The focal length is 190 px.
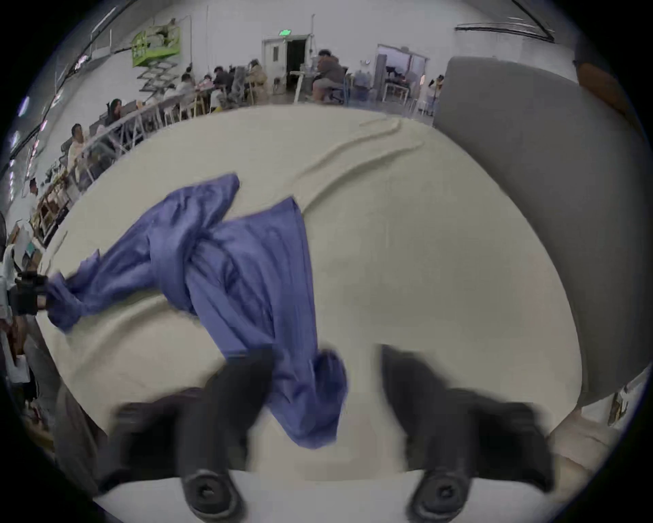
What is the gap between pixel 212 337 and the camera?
165 mm

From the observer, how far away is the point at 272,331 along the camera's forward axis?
17.9 centimetres

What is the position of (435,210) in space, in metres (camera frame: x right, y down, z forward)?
(0.201, -0.094, 0.314)

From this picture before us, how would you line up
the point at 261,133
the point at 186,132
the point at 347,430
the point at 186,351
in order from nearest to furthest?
1. the point at 347,430
2. the point at 186,351
3. the point at 261,133
4. the point at 186,132

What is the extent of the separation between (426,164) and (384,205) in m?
0.281

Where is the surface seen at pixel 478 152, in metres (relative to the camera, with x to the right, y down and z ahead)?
(0.621, -0.447, 0.543)

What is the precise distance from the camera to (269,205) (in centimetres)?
28.9

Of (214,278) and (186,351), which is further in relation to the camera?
(214,278)

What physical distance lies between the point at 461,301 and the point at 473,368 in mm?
87

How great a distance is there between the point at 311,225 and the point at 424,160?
0.429m

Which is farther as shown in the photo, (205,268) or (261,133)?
(261,133)

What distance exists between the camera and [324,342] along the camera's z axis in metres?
0.177

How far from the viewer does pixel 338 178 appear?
34.5cm

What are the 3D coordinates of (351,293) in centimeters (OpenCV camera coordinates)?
(2.8, 3.5, 21.0)

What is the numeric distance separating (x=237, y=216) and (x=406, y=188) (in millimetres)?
317

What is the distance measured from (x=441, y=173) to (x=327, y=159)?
1.007 ft

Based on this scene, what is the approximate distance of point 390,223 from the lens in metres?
0.282

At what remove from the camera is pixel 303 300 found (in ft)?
0.655

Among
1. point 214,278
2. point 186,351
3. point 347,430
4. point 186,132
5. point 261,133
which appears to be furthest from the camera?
point 186,132

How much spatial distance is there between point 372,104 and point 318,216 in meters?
5.860

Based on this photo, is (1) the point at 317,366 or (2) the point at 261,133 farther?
(2) the point at 261,133

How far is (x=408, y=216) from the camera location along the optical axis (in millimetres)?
295

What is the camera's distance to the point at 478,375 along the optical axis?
0.151 meters
